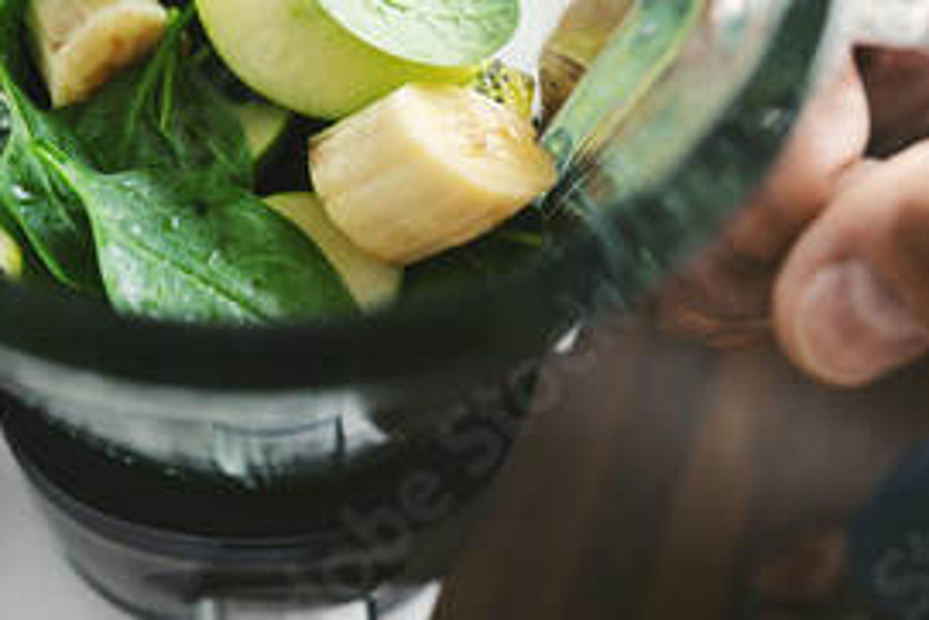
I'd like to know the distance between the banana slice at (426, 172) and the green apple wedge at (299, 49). 5.1 centimetres
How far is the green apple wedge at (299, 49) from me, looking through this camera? 51.9 centimetres
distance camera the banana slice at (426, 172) 48.4 centimetres
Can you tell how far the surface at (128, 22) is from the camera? 51.6 centimetres
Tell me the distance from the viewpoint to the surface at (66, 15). 52.2 centimetres
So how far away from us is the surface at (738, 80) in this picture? 44.3 centimetres
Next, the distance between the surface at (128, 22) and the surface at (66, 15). 1.6 centimetres
